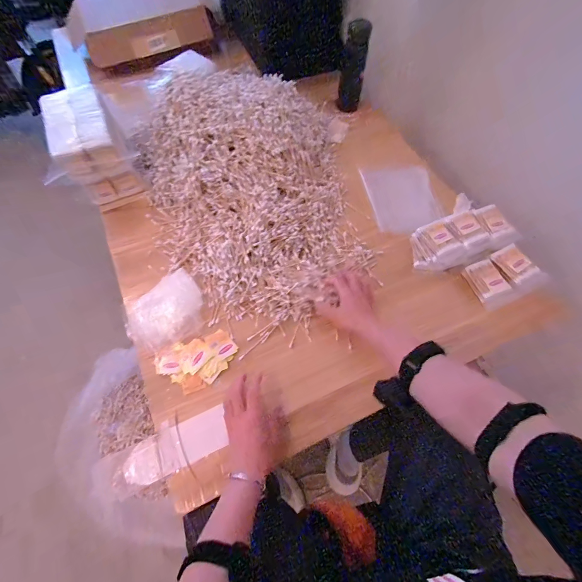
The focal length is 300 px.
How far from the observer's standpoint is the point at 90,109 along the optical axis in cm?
60.6

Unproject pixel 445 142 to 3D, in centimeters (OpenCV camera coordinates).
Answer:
(38.6, -36.9, 75.0)

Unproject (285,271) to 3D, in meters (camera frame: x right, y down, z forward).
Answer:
(-0.010, -0.038, 0.587)

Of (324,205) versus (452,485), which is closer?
(452,485)

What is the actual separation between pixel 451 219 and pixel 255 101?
484mm

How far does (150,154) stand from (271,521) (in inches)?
30.31

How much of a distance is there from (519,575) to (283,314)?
0.423 m

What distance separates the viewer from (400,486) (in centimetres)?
33.4

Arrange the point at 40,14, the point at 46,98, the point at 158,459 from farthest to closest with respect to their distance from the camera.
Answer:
the point at 40,14, the point at 46,98, the point at 158,459

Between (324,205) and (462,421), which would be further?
(324,205)

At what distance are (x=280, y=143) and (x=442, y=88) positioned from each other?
0.421 m

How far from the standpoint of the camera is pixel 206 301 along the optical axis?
22.89 inches

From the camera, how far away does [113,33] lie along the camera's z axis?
87.1 cm

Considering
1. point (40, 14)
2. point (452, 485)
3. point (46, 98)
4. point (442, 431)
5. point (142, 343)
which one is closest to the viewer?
point (452, 485)

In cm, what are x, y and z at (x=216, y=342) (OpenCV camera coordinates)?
(-13.5, 9.4, 55.0)

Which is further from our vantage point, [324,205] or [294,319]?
[324,205]

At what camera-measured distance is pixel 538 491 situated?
0.248 m

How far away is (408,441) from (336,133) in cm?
72.1

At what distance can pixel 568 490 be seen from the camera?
235 mm

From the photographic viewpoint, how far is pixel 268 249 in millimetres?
602

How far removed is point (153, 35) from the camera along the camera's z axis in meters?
0.897

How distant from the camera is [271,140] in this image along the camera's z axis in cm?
63.7

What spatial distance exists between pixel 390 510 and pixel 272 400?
0.250 m
